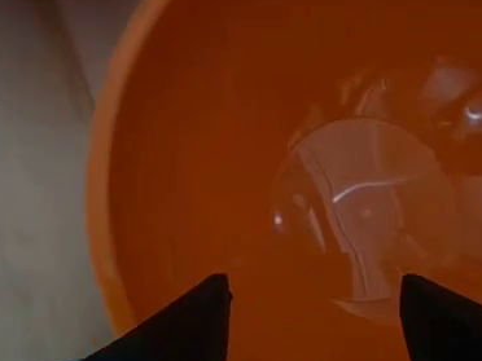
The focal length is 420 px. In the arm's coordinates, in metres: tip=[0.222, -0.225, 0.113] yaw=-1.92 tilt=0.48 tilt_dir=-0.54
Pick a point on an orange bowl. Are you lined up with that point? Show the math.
Orange bowl: at (386, 154)
Spot straight below the gripper: (290, 286)
Gap right in the picture ≈ 0.048 m
Gap up in the picture ≈ 0.064 m
Picture right, in the arm's axes = (cos(yaw), sin(yaw)) = (cos(-1.92), sin(-1.92)) = (-0.342, -0.940)
Picture up, in the arm's axes = (-sin(yaw), cos(yaw)) = (0.940, -0.342)
Move = gap right × picture right + gap up × picture up = 0.048 × (-0.342, -0.940) + 0.064 × (0.940, -0.342) = (0.044, -0.067) m
Goal = tip + move = (0.222, -0.225) + (0.044, -0.067) = (0.266, -0.292) m
Distance to move = √(0.044² + (-0.067)²) = 0.080 m
Lined up (within 0.02 m)? 0.080 ≥ 0.02, so no
